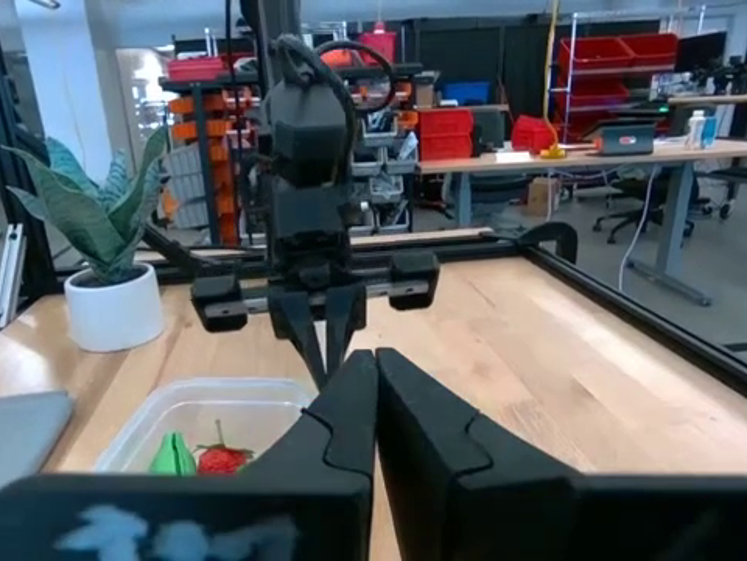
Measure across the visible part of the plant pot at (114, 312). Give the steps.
Actual span ≈ 9.9 cm
Edge pixels: (67, 314), (161, 304)
Apparent span = √((161 − 67)² + (314 − 304)²) = 95 px
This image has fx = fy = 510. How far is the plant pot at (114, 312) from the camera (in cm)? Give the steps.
Distance = focal length × actual span ÷ apparent span = 510 × 9.9 ÷ 95 = 53.1 cm
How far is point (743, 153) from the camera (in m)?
2.25
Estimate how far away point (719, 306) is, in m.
2.39
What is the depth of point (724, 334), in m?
2.13
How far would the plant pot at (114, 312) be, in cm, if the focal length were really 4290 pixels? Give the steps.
Distance = focal length × actual span ÷ apparent span = 4290 × 9.9 ÷ 95 = 447.1 cm
